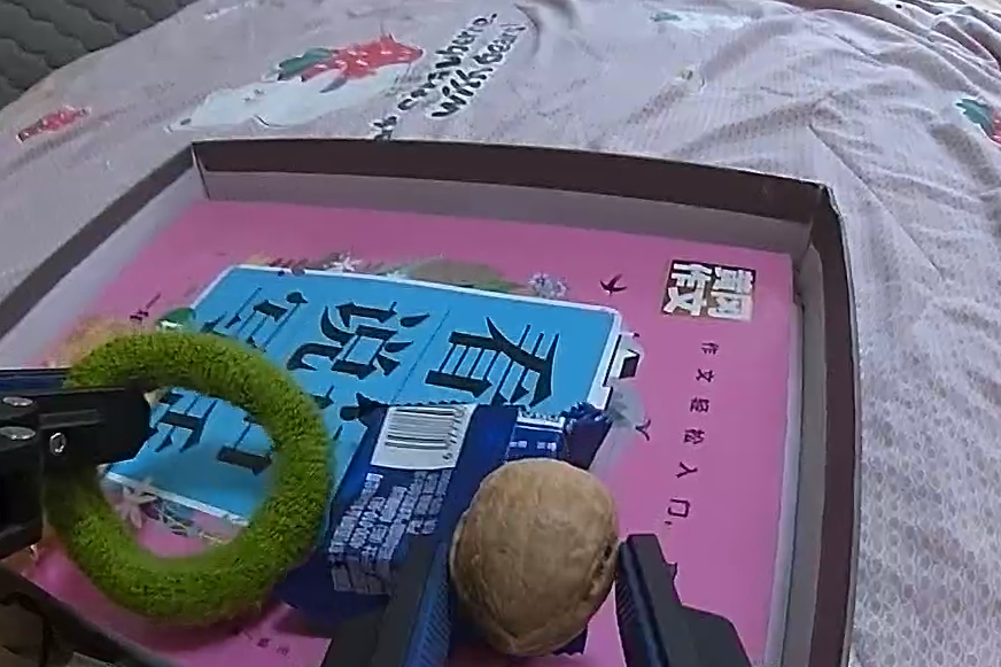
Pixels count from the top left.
Query: 4 cm wide hole, the walnut pass or not
Answer yes or no.
Result: yes
Query: Depth estimate for the blue snack packet, please. (Unit: cm) No need to be exact.
Result: 15
Query: Which is more close to camera, the walnut or the pink book?
Result: walnut
